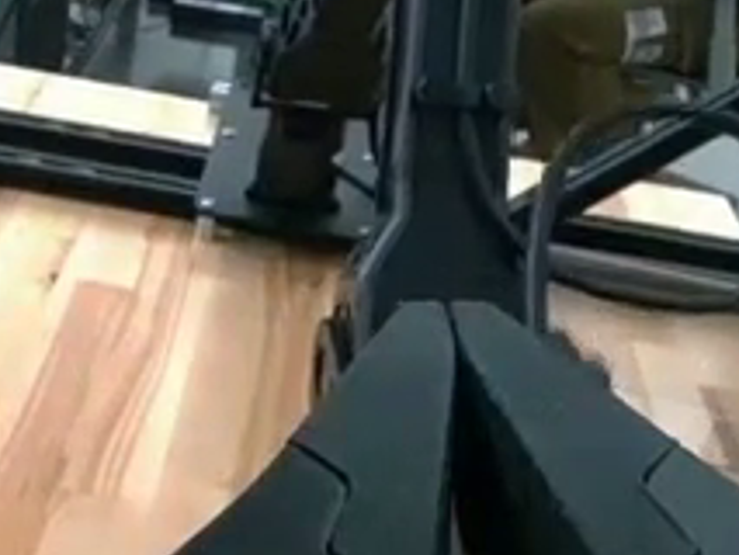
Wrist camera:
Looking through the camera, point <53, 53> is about 2.259 metres away.
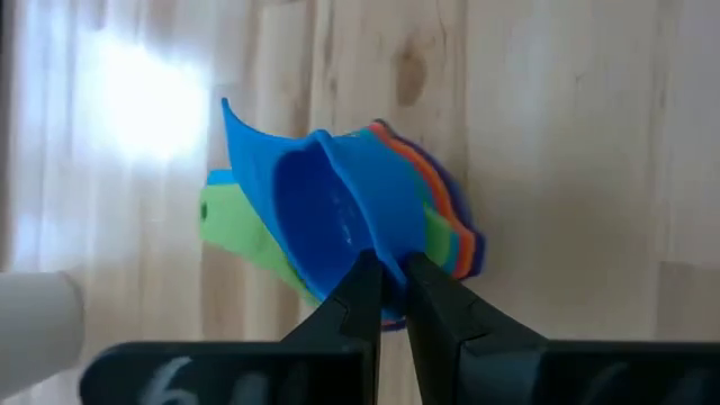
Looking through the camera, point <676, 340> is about 0.154 metres away.
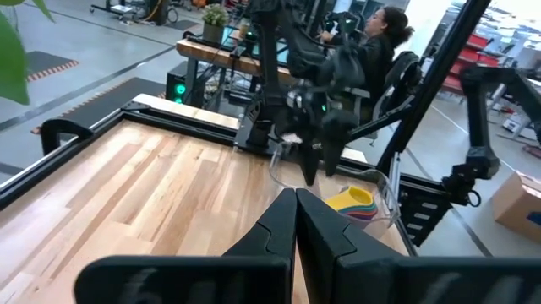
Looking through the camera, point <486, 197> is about 2.993 metres away.
